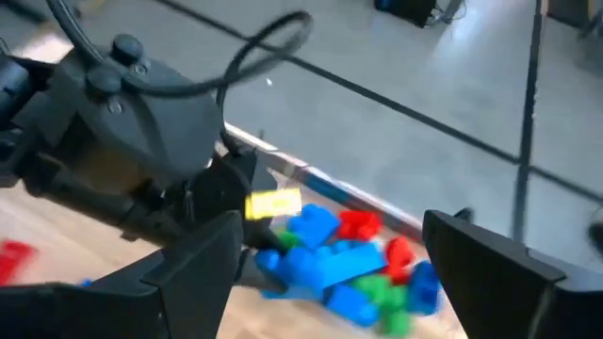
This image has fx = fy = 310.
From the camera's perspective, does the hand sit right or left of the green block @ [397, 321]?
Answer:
left
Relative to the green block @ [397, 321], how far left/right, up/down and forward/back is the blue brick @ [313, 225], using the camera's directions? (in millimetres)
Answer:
110 left, then 121 up, then 37 forward
